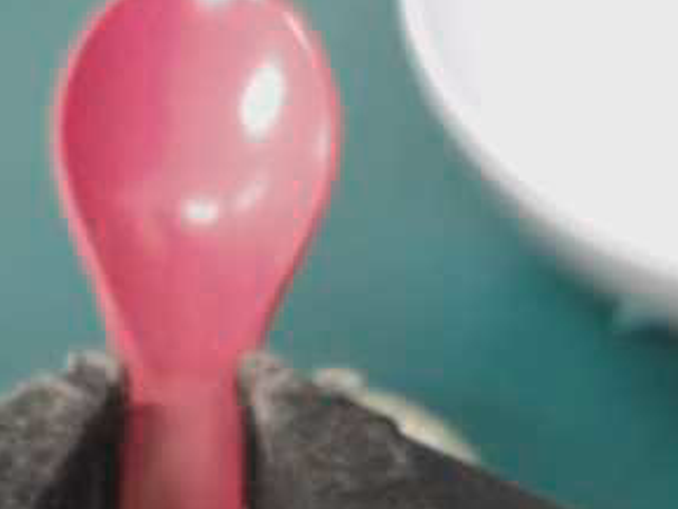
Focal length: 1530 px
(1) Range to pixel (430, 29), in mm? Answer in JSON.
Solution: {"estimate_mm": 290}
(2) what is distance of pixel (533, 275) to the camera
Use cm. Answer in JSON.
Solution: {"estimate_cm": 33.2}
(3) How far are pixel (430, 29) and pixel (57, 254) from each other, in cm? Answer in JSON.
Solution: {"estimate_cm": 10.5}
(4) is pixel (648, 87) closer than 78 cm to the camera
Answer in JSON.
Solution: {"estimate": true}
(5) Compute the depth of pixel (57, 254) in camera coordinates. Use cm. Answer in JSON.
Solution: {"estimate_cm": 34.2}
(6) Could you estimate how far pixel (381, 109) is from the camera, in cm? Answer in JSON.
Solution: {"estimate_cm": 36.6}
